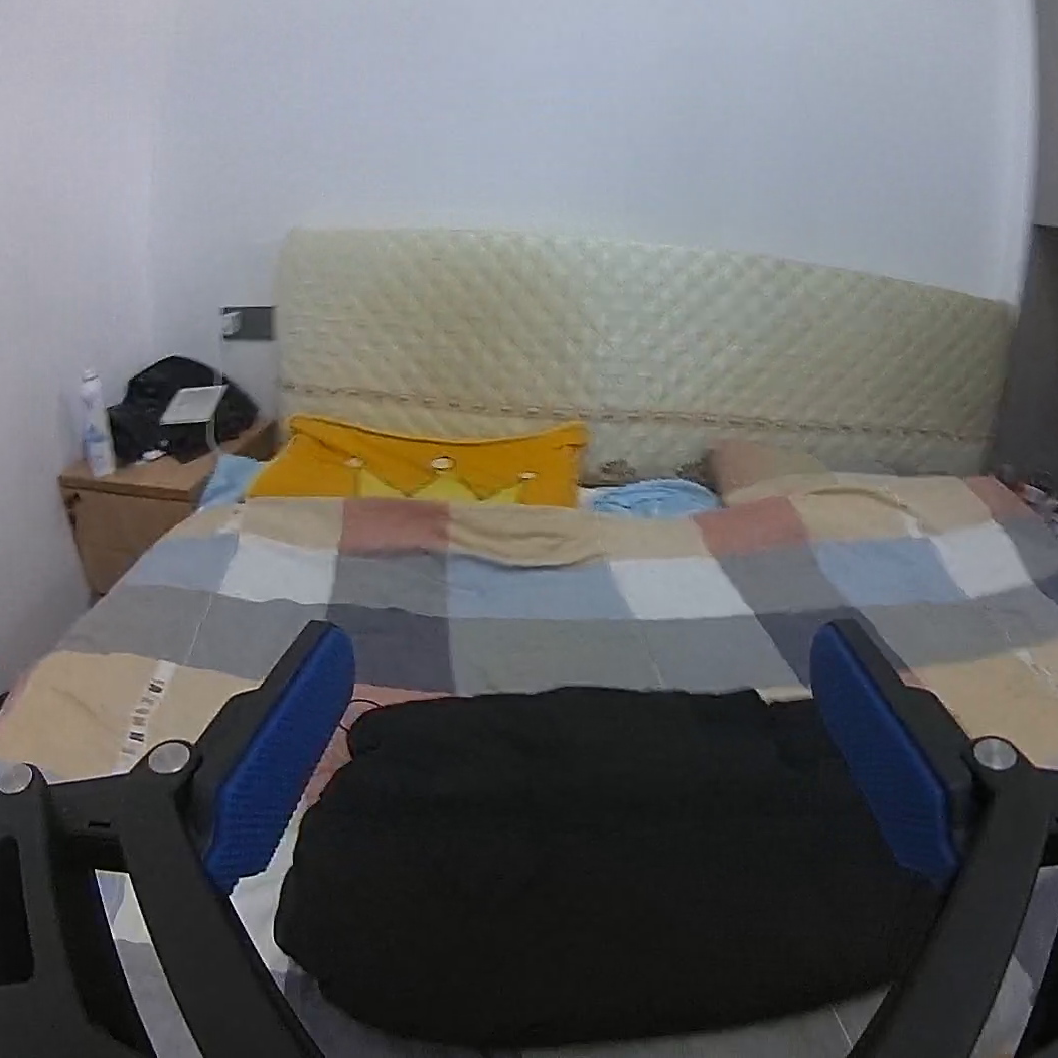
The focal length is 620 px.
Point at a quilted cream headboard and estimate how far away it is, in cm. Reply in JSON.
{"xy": [439, 333], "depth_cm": 126.1}
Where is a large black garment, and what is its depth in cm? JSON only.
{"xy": [562, 865], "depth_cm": 34.8}
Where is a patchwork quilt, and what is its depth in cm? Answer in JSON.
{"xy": [450, 596], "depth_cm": 87.8}
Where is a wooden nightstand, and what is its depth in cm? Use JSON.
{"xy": [120, 514], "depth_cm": 103.7}
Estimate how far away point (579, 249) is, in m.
1.228
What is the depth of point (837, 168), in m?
1.253
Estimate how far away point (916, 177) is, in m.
1.256
